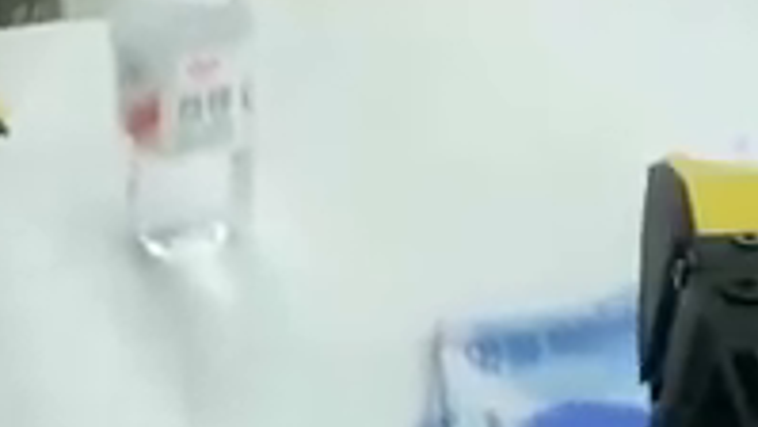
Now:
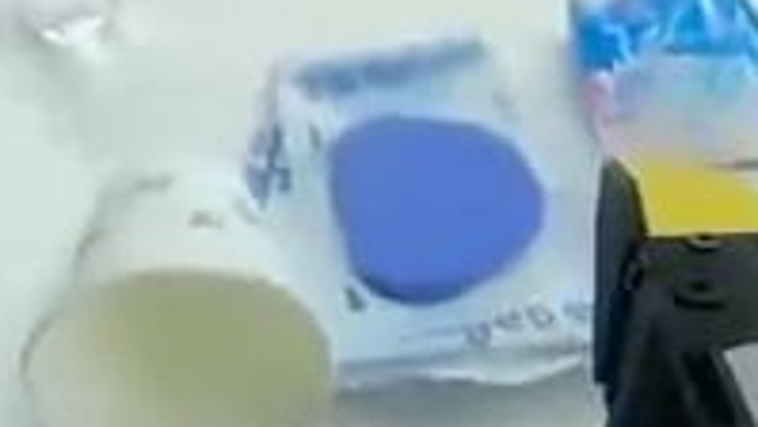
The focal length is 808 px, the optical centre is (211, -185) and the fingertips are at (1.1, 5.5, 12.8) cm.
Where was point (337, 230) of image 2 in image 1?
out of view
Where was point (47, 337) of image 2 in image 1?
out of view
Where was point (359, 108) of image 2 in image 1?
[544, 387]
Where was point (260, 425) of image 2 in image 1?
out of view
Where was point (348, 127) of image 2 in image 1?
[532, 416]
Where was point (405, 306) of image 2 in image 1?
out of view
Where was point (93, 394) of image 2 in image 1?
out of view
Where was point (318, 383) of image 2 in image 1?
out of view
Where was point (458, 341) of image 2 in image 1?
out of view
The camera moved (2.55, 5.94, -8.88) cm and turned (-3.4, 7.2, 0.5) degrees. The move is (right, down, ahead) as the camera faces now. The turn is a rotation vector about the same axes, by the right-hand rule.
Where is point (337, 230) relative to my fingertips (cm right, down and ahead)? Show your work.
Match in image 1: out of view, so can't triangulate
Depth ≈ 24.9 cm
Right of the camera ≈ 4.3 cm
Down from the camera ≈ 14.3 cm
Offset = (right, down, depth) − fingertips = (4.3, 14.3, 24.9) − (1.1, 5.5, 12.8) = (3.2, 8.8, 12.1) cm
Between the fingers? no
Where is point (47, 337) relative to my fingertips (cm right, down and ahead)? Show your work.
Match in image 1: out of view, so can't triangulate
Depth ≈ 14.9 cm
Right of the camera ≈ -3.6 cm
Down from the camera ≈ 11.6 cm
Offset = (right, down, depth) − fingertips = (-3.6, 11.6, 14.9) − (1.1, 5.5, 12.8) = (-4.7, 6.1, 2.1) cm
Between the fingers? no
